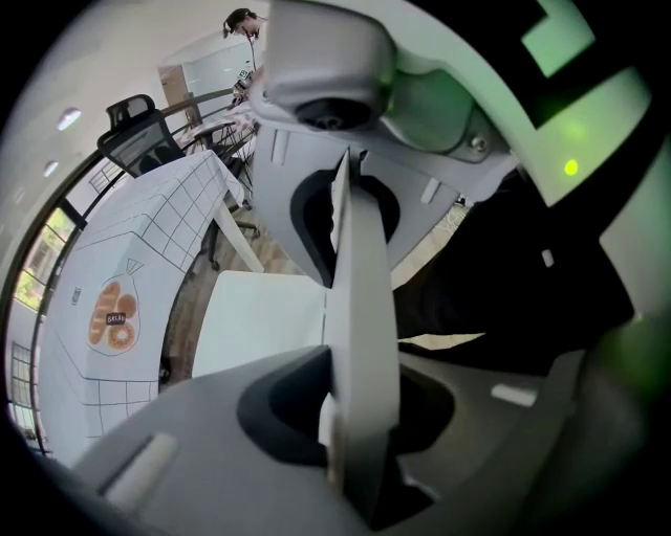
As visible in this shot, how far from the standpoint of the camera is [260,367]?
0.066m

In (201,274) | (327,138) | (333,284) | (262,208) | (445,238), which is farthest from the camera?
(445,238)

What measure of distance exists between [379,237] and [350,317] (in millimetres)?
50

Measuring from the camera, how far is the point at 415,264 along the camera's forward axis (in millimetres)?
1088

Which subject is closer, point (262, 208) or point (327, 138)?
point (327, 138)

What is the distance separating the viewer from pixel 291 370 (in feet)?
0.229

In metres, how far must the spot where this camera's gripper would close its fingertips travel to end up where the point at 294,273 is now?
0.978

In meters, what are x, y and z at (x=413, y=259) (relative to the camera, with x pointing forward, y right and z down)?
(1.104, 0.545, -0.067)

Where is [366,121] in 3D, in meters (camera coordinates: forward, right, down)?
(0.041, 0.009, -0.049)

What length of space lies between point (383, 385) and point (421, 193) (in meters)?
0.084

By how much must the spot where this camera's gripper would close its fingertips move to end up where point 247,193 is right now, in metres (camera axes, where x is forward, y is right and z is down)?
(1.329, -0.977, -0.848)

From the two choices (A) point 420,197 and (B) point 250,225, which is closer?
(A) point 420,197

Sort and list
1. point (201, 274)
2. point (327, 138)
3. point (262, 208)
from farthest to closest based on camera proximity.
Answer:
point (201, 274) → point (262, 208) → point (327, 138)

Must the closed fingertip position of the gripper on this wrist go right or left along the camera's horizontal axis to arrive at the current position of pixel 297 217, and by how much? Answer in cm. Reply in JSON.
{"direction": "left", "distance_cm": 3.1}

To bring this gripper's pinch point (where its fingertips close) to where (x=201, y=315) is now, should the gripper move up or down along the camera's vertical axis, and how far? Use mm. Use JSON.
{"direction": "down", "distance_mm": 260}

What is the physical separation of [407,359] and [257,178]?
126 millimetres

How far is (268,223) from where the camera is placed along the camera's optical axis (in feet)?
0.281

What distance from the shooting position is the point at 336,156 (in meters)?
0.058

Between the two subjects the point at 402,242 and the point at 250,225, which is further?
the point at 250,225

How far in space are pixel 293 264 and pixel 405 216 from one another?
3.424 feet

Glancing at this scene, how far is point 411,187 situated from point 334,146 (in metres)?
0.038

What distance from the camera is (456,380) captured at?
49mm

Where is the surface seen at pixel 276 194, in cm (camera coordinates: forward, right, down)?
(7.2, -3.2, -3.7)

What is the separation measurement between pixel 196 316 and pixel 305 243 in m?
1.218

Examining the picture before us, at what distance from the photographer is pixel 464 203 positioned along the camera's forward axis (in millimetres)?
1454

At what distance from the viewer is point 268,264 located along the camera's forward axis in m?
1.045

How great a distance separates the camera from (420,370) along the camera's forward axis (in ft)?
0.213
